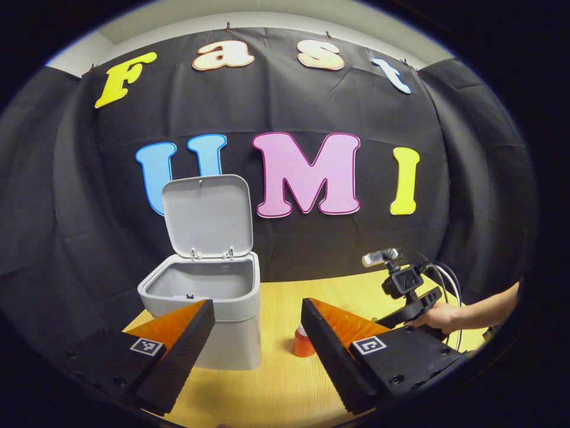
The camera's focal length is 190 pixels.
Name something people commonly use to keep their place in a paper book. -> A bookmark
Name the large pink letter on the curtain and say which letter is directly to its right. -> M, with a yellow I to its right
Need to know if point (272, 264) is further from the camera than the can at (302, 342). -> yes
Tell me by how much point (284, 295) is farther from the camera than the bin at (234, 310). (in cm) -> 43.4 centimeters
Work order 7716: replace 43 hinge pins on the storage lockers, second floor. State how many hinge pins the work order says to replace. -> The work order says to replace 43 hinge pins.
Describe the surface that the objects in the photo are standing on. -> They are standing on a light wooden table.
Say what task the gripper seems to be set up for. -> Possibly putting something in the bin
